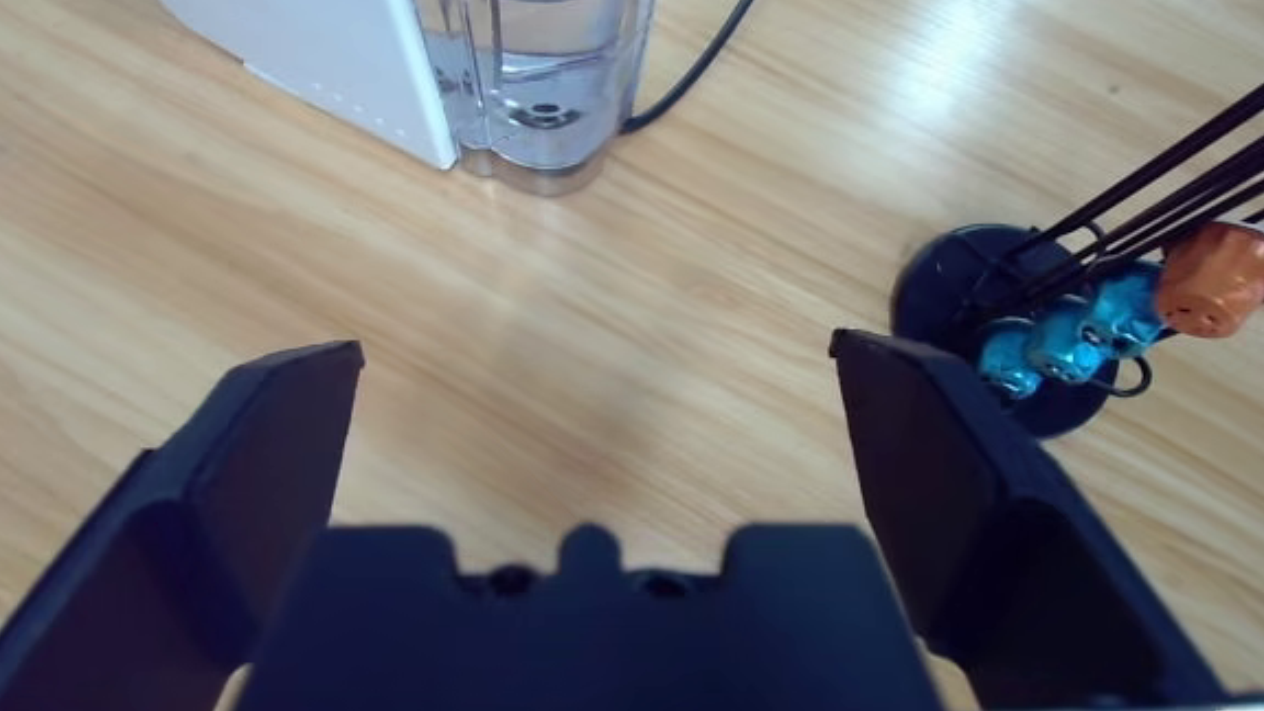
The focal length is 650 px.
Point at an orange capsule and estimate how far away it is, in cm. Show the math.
Location: (1221, 275)
Edge pixels: (1217, 222), (1217, 336)
Apparent span = 336 - 222 = 114 px
Physical span ≈ 3.5 cm
Distance = focal length * physical span / apparent span = 650 * 3.5 / 114 = 20.0 cm
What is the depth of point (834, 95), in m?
0.35
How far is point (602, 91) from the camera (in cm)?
27.4
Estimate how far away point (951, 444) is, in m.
0.08
